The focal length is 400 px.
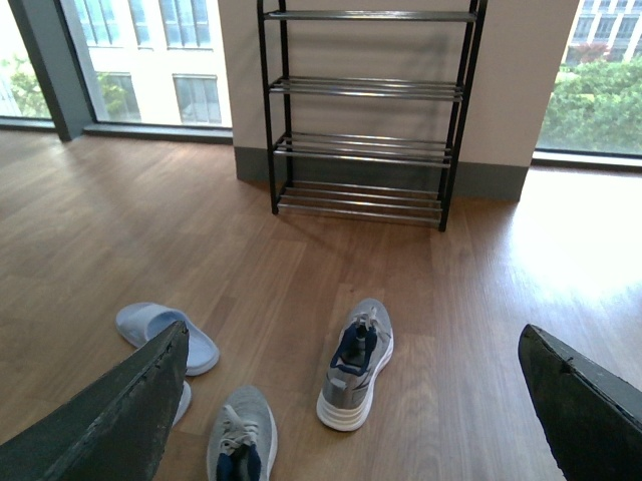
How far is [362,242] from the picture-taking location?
1059 mm

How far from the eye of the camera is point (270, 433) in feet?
1.885

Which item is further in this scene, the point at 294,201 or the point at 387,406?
the point at 294,201

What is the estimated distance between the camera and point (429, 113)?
1.220m

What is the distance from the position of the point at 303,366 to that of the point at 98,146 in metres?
1.415

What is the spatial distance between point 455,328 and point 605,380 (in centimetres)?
76.4

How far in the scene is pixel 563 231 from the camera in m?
1.124

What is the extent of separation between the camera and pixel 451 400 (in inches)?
26.15

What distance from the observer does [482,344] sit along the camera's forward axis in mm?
760

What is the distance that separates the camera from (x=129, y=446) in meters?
0.075

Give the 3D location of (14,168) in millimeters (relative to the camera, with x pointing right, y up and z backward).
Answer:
(-1105, 276, -1425)

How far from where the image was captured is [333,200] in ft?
4.145

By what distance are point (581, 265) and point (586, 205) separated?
388mm

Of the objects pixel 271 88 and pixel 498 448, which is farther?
pixel 271 88

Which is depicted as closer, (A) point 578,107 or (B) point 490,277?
(B) point 490,277

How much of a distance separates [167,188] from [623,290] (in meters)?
1.295

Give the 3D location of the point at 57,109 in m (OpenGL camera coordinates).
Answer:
(-1.131, 0.583, -1.698)
